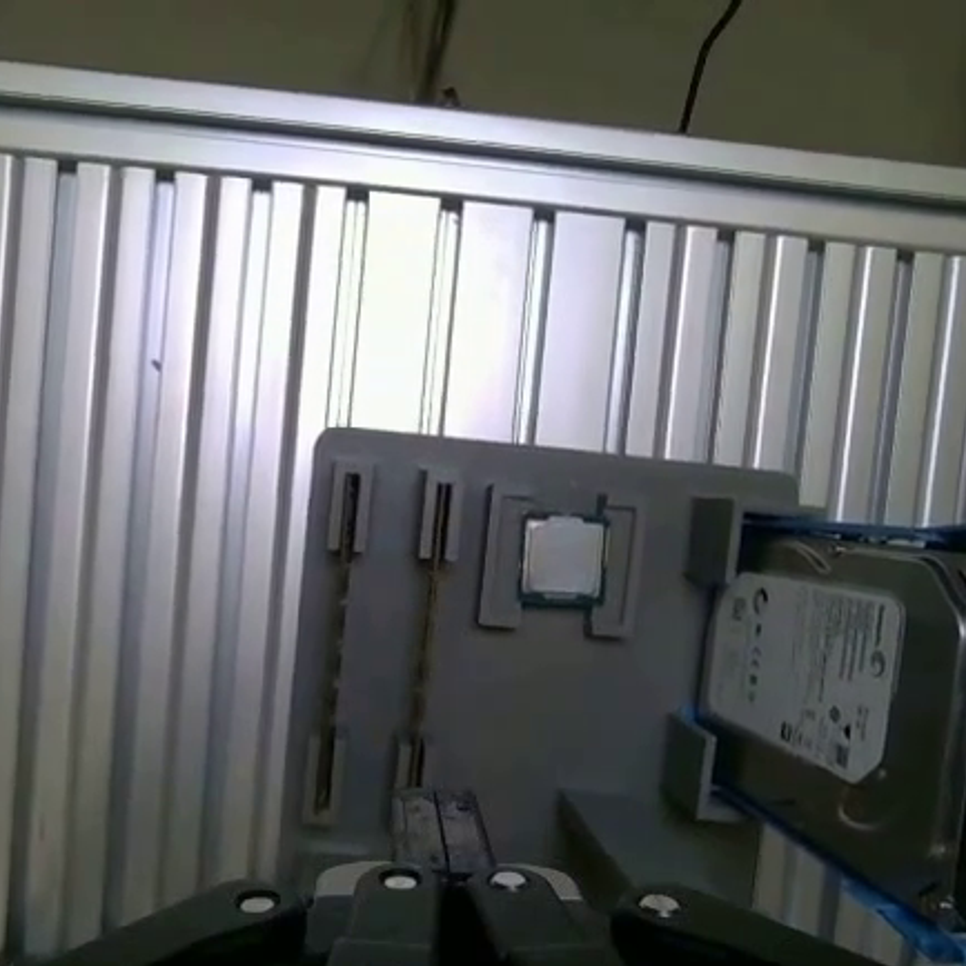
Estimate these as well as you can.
1. From the camera's view, which side of the grey fixture faces away from the ram, right or left, so a sideways reach there won't hit the ram?
right
2. Sweeping your eyes across the image from right to left, which do you reach first, the ram or the grey fixture?
the grey fixture
